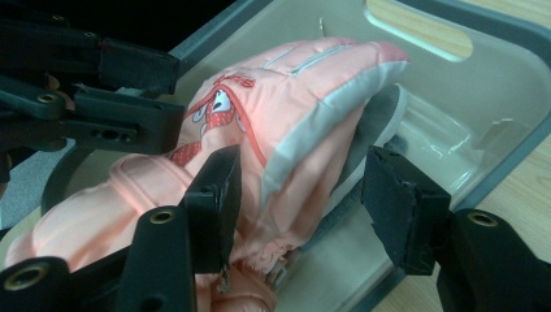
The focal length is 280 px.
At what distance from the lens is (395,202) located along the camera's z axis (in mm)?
78

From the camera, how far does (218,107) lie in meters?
0.13

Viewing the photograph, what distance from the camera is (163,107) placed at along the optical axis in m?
0.10

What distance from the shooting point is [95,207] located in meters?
0.10

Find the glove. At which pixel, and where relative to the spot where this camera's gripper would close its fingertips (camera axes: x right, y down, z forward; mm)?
[293, 111], offset (-2, -24, -3)

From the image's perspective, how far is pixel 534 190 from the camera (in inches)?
7.17

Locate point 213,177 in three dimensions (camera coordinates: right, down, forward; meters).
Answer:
(-0.017, 0.006, 0.078)

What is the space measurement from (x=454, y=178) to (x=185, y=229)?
200 mm

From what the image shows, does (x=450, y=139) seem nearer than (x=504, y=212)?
No

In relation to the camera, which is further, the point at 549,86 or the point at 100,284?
the point at 549,86

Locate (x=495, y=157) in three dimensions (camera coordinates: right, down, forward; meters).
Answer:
(0.152, 0.002, 0.193)

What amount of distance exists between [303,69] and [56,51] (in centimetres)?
12.2

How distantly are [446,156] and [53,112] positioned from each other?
22.7 cm

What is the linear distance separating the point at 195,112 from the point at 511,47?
16.7 centimetres

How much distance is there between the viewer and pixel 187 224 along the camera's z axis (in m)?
0.06

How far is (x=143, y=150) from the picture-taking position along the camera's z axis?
0.325 feet

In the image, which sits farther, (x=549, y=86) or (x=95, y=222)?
(x=549, y=86)

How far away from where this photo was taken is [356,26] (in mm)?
228
